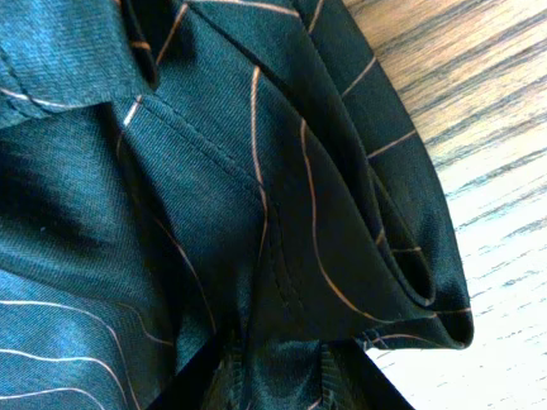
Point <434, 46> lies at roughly 7.0 cm from the camera.
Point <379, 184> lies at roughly 7.6 cm from the camera.
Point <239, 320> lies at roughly 9.2 cm from the camera.
